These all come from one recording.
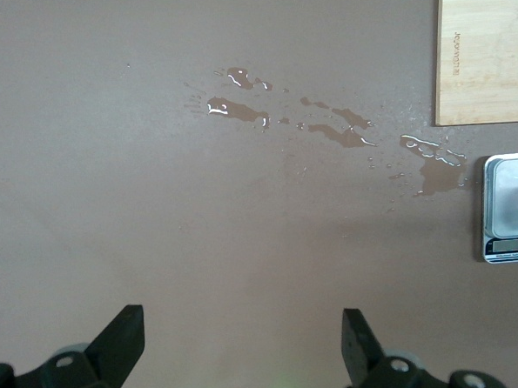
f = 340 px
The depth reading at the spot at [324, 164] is 620 mm.
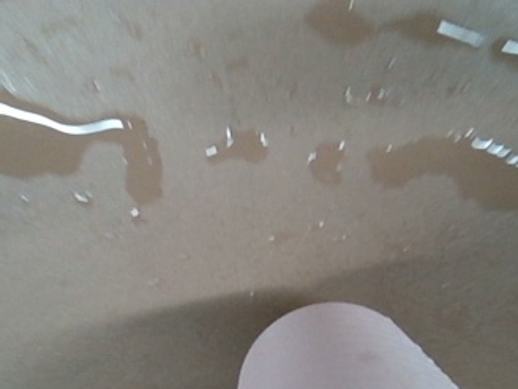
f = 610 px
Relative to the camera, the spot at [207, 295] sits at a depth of 218 mm.
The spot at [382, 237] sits 215 mm from the camera.
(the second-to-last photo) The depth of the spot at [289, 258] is 649 mm.
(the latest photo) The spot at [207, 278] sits 216 mm from the camera.
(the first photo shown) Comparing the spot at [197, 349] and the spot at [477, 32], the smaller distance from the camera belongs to the spot at [477, 32].
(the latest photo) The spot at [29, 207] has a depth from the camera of 210 mm.
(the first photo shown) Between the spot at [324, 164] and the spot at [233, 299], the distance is 317 mm.
